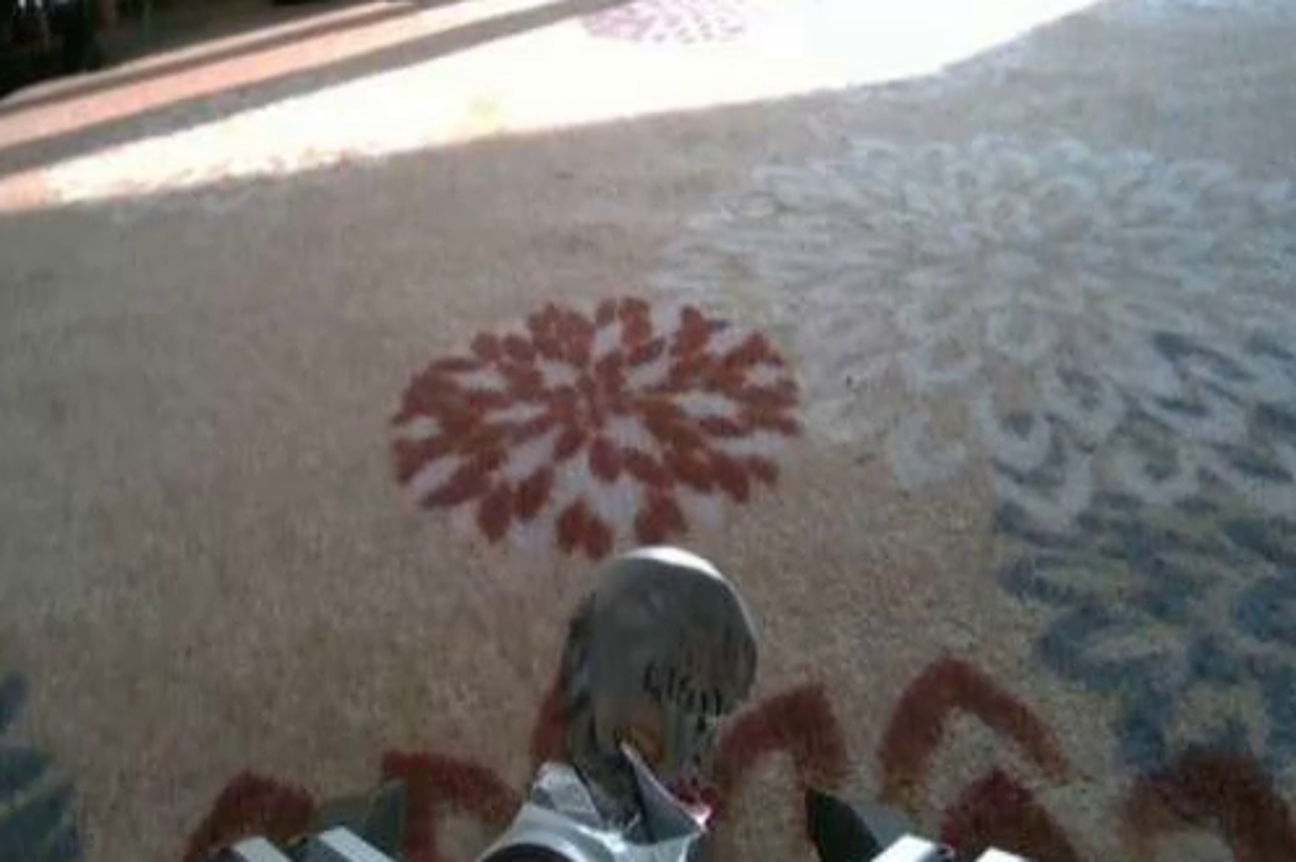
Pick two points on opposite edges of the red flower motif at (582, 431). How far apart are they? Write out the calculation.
Physical span ~ 19.5 cm
Edges: (392, 450), (793, 410)
Span in the image = sqrt((793 - 392)**2 + (450 - 410)**2) = 403 px
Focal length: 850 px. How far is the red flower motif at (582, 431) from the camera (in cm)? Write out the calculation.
Depth = focal length * physical span / span in the image = 850 * 19.5 / 403 = 41.1 cm
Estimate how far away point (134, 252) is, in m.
0.677
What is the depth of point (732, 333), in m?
0.468
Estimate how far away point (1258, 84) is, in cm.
67.4
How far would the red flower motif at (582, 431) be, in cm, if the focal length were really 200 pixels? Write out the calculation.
Depth = focal length * physical span / span in the image = 200 * 19.5 / 403 = 9.7 cm
